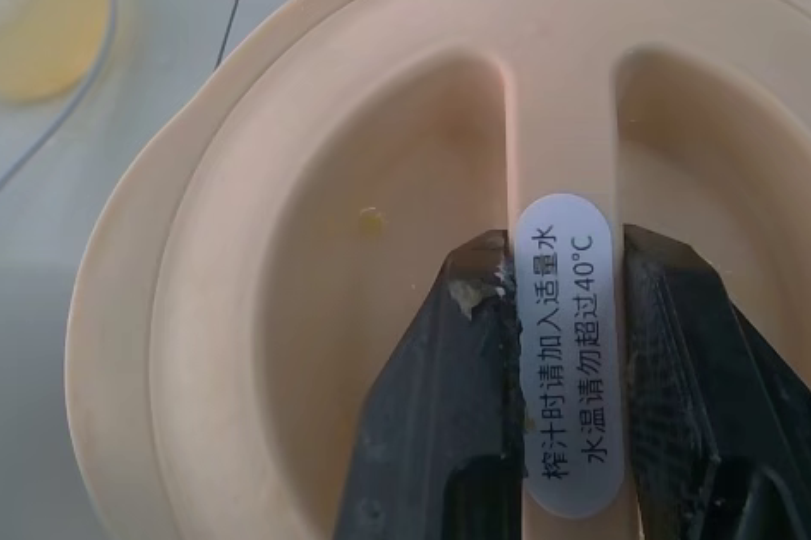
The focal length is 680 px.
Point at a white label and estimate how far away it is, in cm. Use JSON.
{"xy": [563, 350], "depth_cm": 8.6}
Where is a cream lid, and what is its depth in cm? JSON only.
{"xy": [534, 230], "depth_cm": 9.2}
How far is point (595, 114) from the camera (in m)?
0.098
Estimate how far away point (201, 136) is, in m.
0.103
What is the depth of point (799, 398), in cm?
6.4
